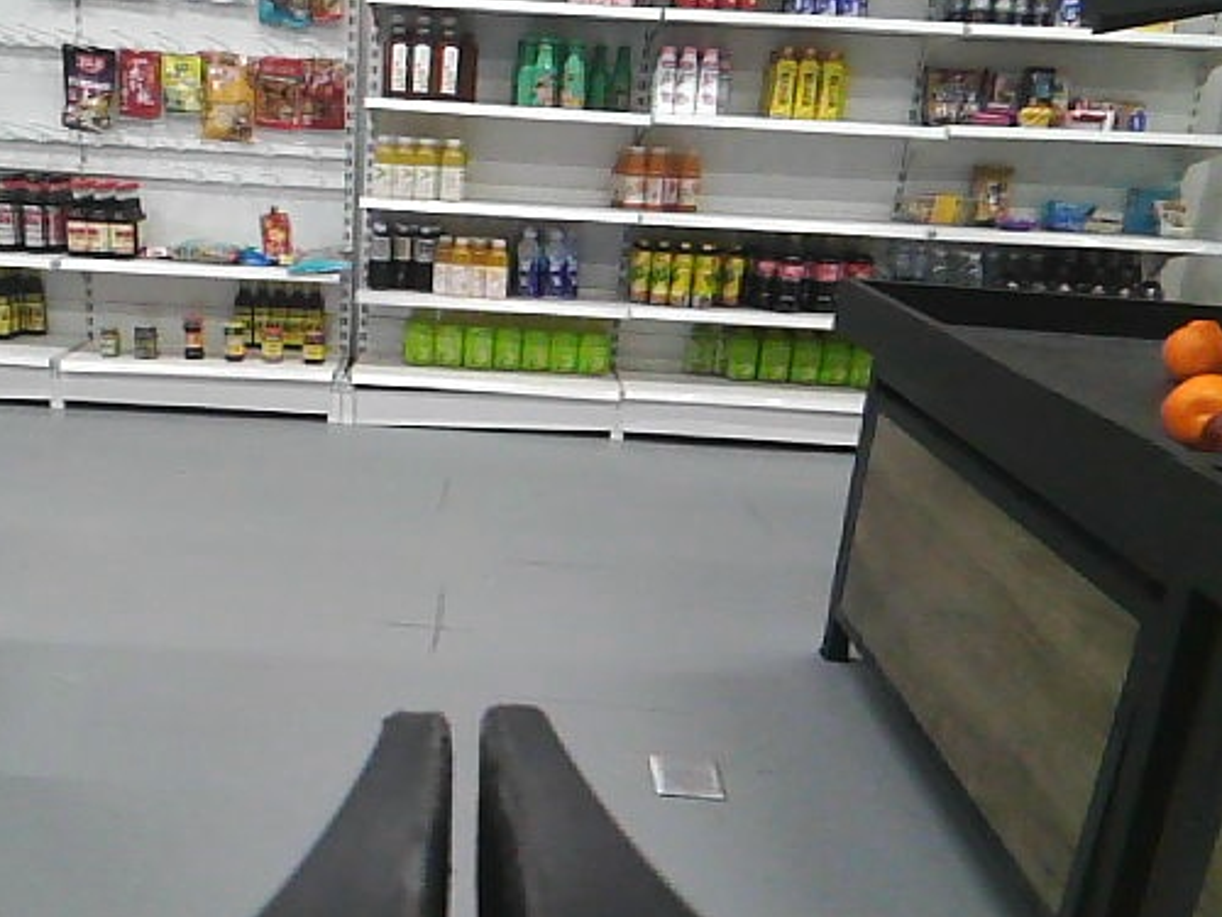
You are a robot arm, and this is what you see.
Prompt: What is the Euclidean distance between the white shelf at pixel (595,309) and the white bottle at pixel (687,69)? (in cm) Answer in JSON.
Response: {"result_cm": 78.2}

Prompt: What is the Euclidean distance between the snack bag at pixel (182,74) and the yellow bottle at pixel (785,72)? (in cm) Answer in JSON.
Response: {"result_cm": 193.9}

